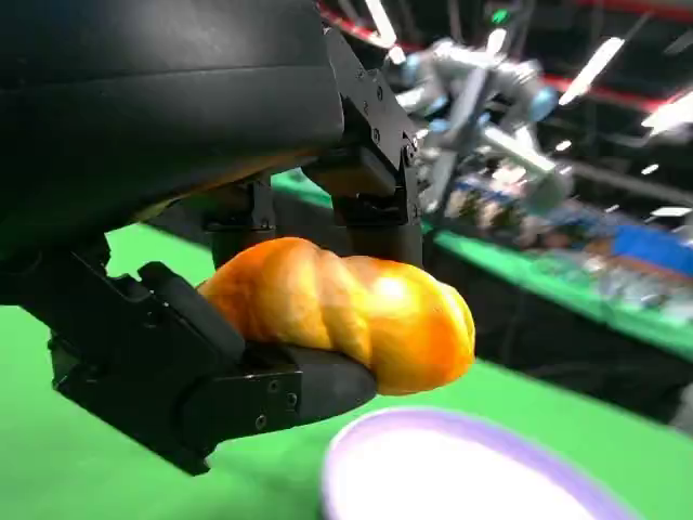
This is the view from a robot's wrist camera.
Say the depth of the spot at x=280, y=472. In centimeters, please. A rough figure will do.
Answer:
About 25 centimeters.
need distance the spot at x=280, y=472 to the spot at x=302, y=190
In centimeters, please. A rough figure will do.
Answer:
My estimate is 101 centimeters.
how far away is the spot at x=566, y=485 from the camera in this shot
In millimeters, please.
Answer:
Maybe 293 millimeters.
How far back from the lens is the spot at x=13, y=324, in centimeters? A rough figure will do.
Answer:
Maybe 32 centimeters.
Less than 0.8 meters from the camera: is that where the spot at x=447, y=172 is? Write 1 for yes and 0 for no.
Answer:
0
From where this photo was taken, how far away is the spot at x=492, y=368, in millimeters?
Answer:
547 millimeters or so.
